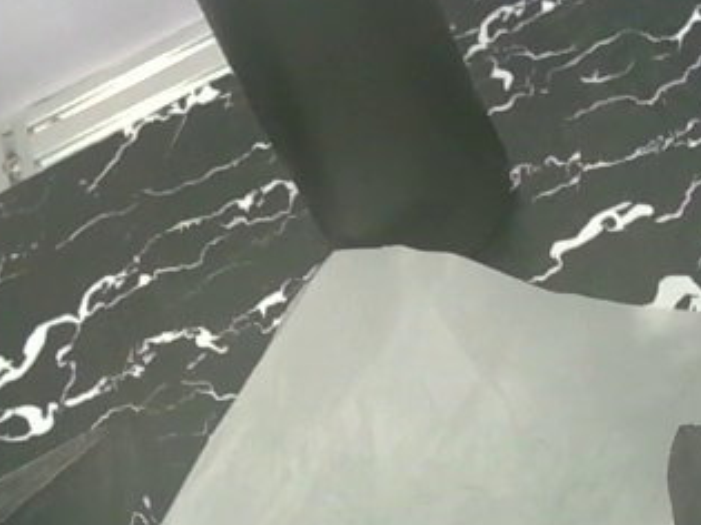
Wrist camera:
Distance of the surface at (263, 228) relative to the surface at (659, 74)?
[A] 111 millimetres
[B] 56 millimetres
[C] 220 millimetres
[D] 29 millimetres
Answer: C
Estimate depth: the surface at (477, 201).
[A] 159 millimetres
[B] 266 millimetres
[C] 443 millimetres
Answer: C
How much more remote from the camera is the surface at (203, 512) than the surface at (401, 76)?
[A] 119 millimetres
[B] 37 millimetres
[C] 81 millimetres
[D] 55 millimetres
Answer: C
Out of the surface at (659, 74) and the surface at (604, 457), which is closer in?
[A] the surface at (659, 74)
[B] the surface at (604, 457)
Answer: B
